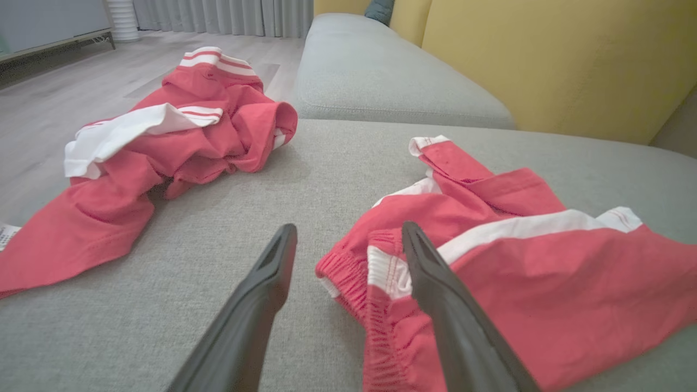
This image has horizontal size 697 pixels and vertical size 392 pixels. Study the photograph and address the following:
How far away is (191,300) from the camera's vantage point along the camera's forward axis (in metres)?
0.171

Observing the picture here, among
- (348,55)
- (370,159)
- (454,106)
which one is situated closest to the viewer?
(370,159)

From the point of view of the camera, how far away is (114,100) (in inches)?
52.98

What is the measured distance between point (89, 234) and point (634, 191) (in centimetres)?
53.8

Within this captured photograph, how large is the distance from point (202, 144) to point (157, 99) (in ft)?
0.341

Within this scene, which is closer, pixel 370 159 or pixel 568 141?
pixel 370 159

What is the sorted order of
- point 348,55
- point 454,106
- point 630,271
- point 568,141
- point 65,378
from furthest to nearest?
point 348,55
point 454,106
point 568,141
point 630,271
point 65,378

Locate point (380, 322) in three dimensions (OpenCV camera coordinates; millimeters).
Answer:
(16, 56, 129)

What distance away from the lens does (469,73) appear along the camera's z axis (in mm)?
940

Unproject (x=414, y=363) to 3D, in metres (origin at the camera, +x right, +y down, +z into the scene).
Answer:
(0.030, 0.071, 0.120)

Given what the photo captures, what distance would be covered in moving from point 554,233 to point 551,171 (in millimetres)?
179

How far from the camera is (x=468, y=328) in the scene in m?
0.063

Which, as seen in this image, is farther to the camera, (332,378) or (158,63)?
(158,63)

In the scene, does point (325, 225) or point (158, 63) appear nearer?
point (325, 225)

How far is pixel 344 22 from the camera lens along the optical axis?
168.6cm

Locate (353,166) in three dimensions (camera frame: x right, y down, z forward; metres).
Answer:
(0.006, -0.045, 0.295)

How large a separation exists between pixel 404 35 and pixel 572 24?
1352 millimetres

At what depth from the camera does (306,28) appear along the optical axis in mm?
3178

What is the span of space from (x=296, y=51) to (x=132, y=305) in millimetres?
2925

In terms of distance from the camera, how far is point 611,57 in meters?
0.492

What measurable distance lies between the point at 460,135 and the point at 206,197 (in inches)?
13.56

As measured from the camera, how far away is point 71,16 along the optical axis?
5.825 feet

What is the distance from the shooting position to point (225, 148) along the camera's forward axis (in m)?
0.250
